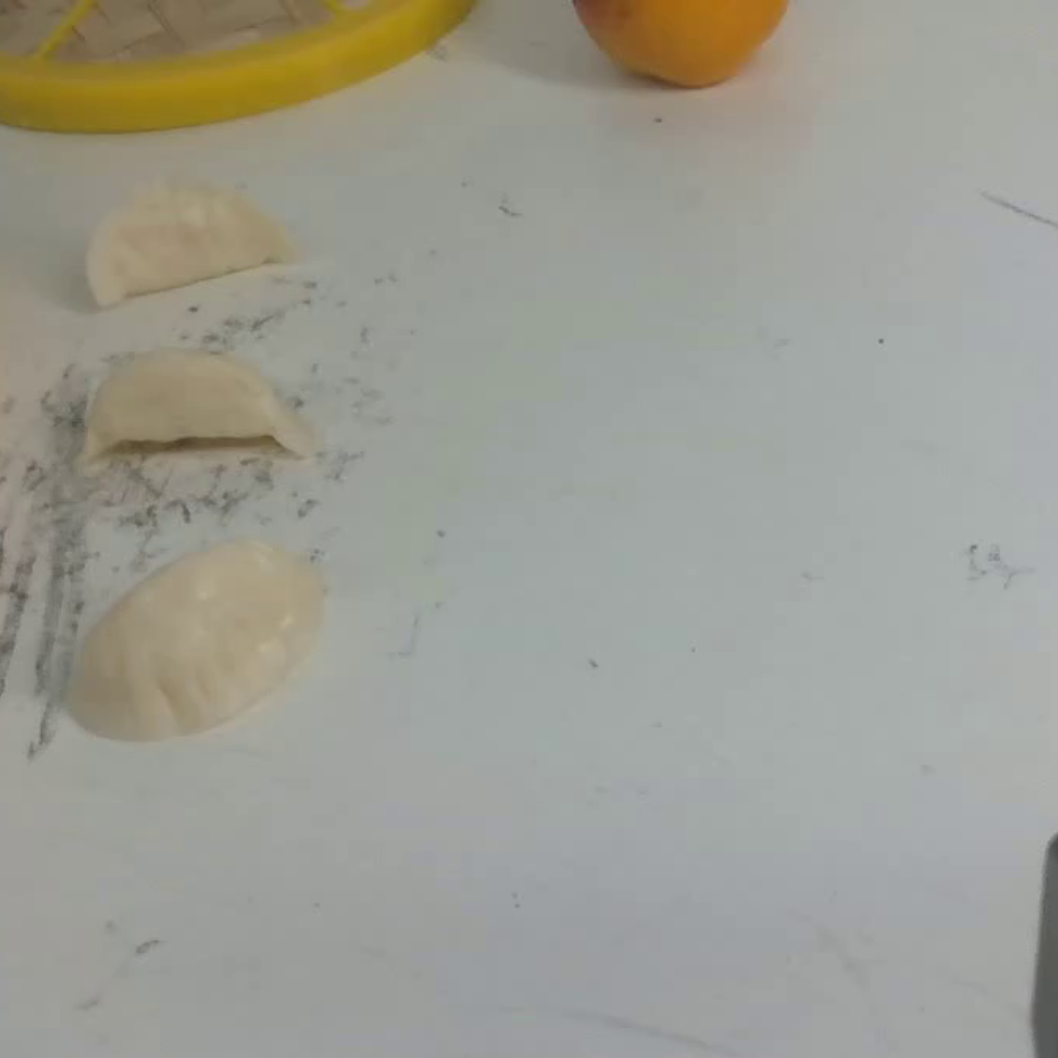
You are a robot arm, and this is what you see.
[request] wondering how long the white dumpling seen at x=193, y=635 is
In cm, please. Round it. Format: JSON
[reply] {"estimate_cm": 6}
[request] How far does the white dumpling seen at x=193, y=635 lie from the point of view of this shot? In cm, please. Round it. Format: JSON
[reply] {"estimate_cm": 29}
